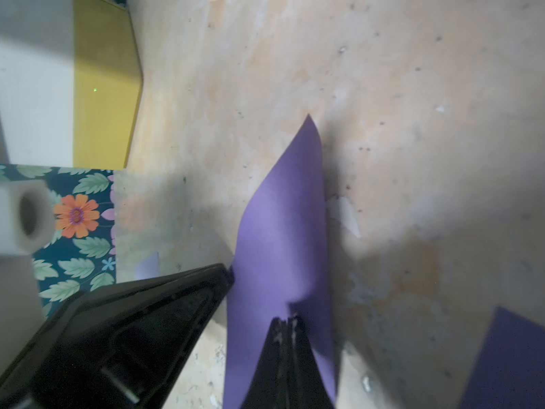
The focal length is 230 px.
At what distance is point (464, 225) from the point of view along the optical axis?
66 mm

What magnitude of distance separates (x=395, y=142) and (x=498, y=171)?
29 mm

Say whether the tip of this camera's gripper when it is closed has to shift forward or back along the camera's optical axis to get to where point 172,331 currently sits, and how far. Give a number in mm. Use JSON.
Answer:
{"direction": "forward", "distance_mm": 37}

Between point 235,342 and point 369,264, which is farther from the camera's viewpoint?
point 235,342

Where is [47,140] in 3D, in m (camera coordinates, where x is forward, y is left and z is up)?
(0.353, 0.338, 0.089)

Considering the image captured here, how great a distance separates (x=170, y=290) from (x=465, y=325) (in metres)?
0.134

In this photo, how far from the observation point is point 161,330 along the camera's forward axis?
5.12 inches

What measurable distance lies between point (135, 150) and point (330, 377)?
0.439 meters

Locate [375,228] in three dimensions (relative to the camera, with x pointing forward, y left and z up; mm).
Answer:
(86, -39, -9)

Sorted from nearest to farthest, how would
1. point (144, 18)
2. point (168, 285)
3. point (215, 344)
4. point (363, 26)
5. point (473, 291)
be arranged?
point (473, 291) < point (363, 26) < point (168, 285) < point (215, 344) < point (144, 18)

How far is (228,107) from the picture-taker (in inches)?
6.55

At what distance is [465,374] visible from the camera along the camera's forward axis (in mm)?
67

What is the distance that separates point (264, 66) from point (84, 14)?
1.303 ft

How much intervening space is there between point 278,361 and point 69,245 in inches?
28.92

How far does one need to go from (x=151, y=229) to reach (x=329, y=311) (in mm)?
312

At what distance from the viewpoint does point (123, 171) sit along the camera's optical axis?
19.65 inches

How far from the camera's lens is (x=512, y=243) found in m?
0.059

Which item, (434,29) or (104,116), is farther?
(104,116)

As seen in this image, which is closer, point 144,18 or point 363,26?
point 363,26

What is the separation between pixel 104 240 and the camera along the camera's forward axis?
2.111ft

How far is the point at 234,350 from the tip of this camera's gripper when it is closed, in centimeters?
6.6

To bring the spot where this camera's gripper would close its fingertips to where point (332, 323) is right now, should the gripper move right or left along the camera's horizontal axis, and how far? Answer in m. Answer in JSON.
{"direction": "right", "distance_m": 0.023}

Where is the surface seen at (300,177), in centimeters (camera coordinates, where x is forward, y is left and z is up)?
(9.2, -1.2, 1.0)

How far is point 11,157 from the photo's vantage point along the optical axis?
349mm

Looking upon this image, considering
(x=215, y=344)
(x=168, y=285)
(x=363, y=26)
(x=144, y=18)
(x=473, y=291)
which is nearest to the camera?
(x=473, y=291)

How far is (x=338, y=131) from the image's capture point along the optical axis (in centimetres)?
9.7

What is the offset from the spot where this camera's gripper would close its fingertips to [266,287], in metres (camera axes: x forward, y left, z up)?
(0.019, 0.006, 0.010)
